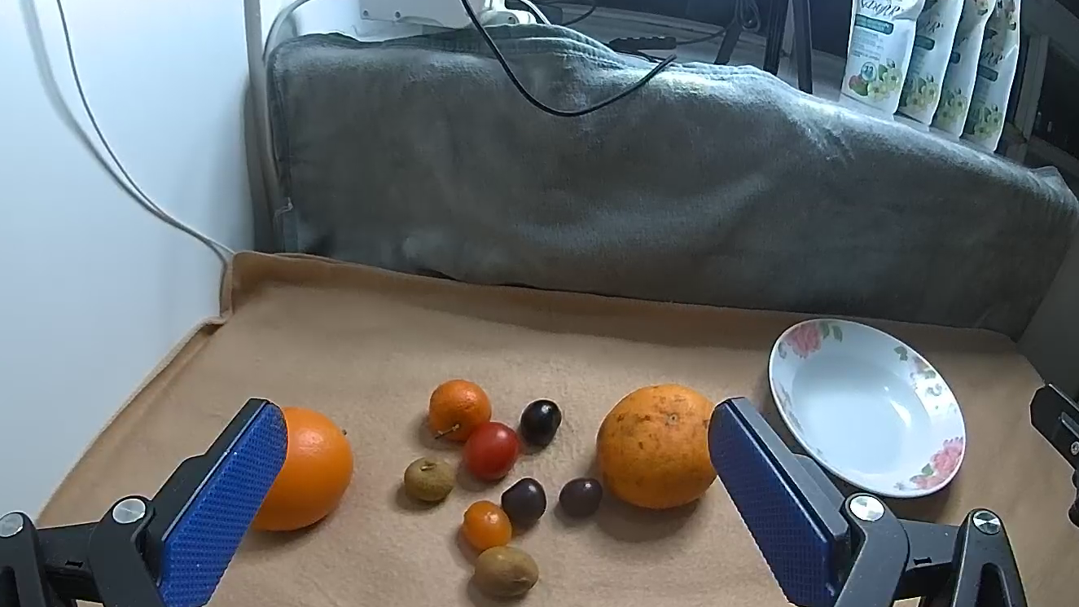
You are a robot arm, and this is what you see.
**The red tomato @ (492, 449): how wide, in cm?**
2.9 centimeters

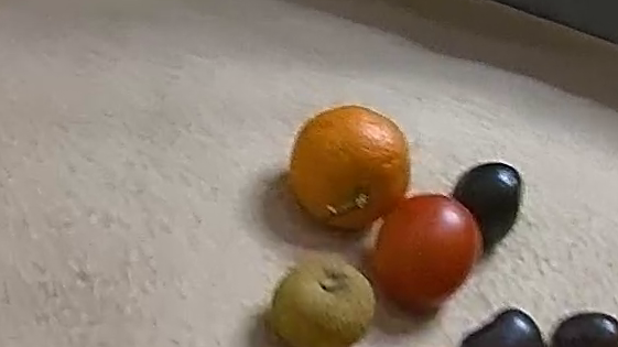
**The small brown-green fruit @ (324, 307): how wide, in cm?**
2.6 centimeters

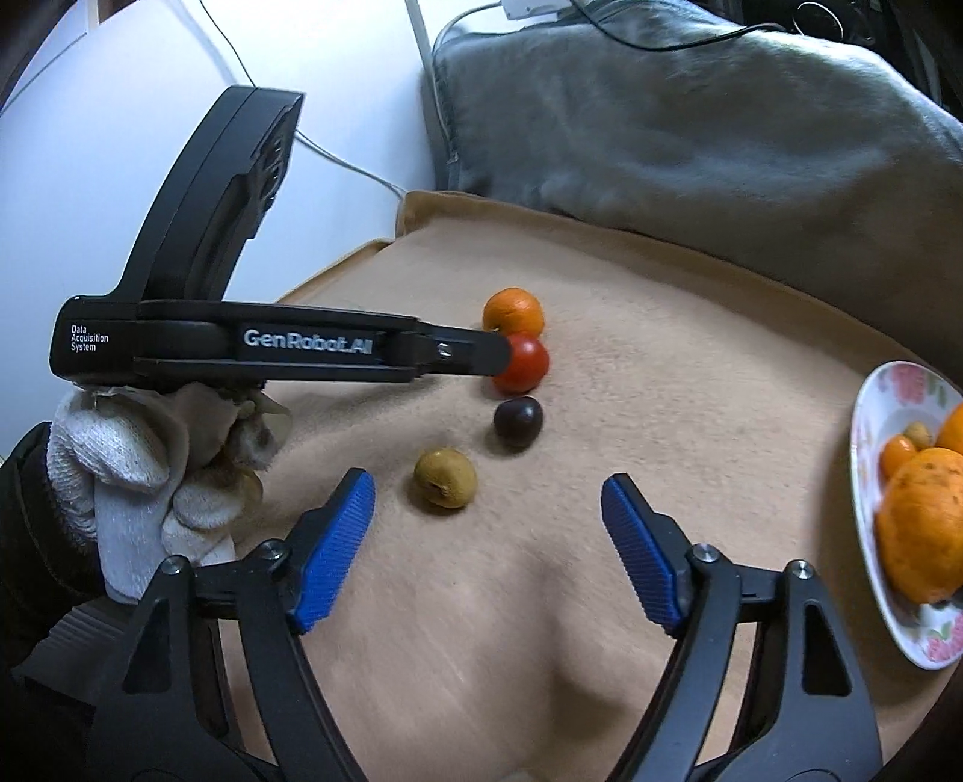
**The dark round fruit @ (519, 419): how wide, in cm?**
2.3 centimeters

